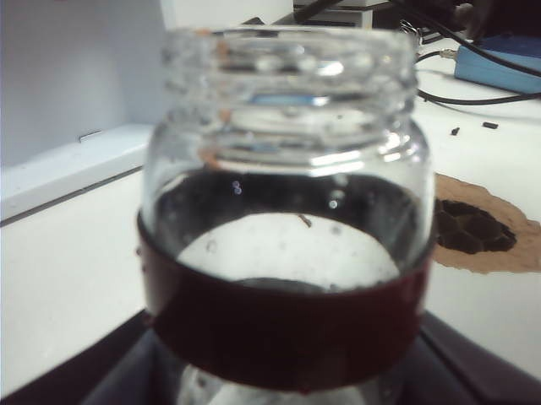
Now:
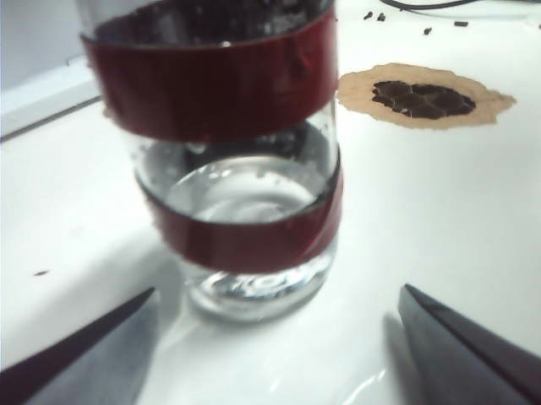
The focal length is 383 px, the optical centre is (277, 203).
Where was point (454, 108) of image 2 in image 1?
[492, 240]
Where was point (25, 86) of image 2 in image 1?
[30, 163]
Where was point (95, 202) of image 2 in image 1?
[90, 328]
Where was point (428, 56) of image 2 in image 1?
[459, 165]
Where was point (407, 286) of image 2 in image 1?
out of view
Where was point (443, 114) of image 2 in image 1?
[480, 247]
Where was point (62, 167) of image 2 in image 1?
[58, 270]
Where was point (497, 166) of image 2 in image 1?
out of view
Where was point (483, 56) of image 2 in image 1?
[518, 171]
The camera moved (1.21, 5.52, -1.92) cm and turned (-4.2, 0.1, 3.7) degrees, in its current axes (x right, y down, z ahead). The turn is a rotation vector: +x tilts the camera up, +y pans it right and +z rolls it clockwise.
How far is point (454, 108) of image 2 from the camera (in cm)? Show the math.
In image 1: (492, 240)
Lens distortion: small
With the camera's turn undone = (492, 240) rotated by (4.2, -0.1, -3.7) degrees = (491, 198)
Shift in y = 198 - 108 = 90 px
Pixels from centre = 198 - 203 = -5 px
Depth = (focal length · move down - pixels from centre · move ahead) / shift = (383 · 5.52 - (-5) · (-1.92)) / 90 = (2114.16 - 9.6) / 90 = 2104.56 / 90 = 23.4 cm
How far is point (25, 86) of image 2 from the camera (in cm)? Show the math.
In image 1: (30, 163)
Lens distortion: small
With the camera's turn undone = (30, 163) rotated by (4.2, -0.1, -3.7) degrees = (24, 151)
Shift in y = 151 - 86 = 65 px
Pixels from centre = 151 - 203 = -52 px
Depth = (focal length · move down - pixels from centre · move ahead) / shift = (383 · 5.52 - (-52) · (-1.92)) / 65 = (2114.16 - 99.84) / 65 = 2014.32 / 65 = 31.0 cm
